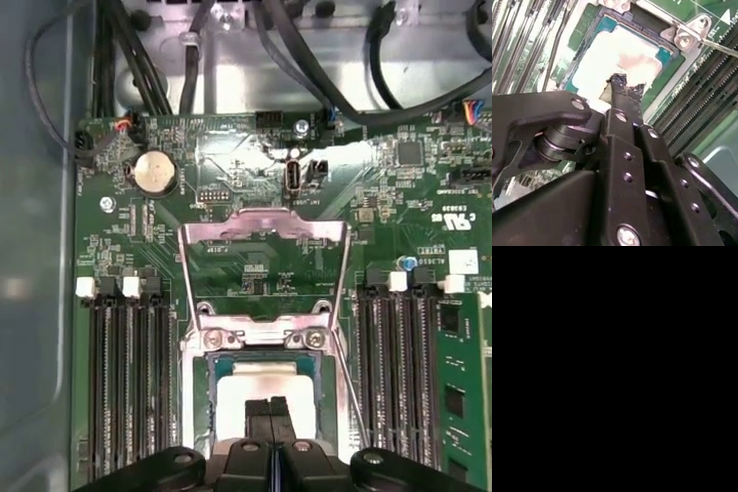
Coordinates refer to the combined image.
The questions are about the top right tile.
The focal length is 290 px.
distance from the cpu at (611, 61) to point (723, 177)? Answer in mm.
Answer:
The cpu at (611, 61) and point (723, 177) sit about 107 mm from each other.
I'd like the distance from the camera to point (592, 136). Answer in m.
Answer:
Seen from the camera, point (592, 136) lies at a depth of 0.11 m.
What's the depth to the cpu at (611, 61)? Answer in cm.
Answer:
The distance between the lens and the cpu at (611, 61) is 17 cm.
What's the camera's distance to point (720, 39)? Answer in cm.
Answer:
Point (720, 39) sits 17 cm from the camera.
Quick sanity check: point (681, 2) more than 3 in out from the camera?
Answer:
Yes.
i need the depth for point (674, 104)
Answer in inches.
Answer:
Seen from the camera, point (674, 104) lies at a depth of 8 in.
